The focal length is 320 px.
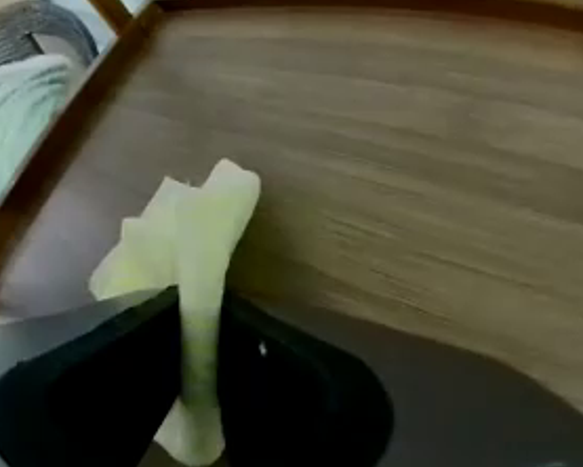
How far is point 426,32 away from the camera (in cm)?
12.5

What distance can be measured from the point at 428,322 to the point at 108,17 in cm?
24.1

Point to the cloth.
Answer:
(188, 232)

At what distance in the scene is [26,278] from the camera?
0.14 m

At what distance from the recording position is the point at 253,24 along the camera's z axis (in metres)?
0.15

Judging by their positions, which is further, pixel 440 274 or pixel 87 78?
pixel 87 78

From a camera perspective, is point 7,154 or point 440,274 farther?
point 7,154

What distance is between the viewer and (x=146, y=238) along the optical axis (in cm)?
12.6

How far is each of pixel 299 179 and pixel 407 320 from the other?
60 mm

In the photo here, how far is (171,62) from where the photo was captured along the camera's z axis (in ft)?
0.52

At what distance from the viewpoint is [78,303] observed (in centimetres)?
12.6

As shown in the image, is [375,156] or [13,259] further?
[13,259]

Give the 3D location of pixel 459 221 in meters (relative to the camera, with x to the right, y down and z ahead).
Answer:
(0.055, -0.002, 0.106)

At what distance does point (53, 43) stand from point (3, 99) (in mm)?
213

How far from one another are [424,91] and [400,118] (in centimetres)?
1.6

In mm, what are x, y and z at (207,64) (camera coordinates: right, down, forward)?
(-42, -90, 150)

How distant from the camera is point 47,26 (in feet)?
1.44

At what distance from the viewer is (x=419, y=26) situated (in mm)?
127
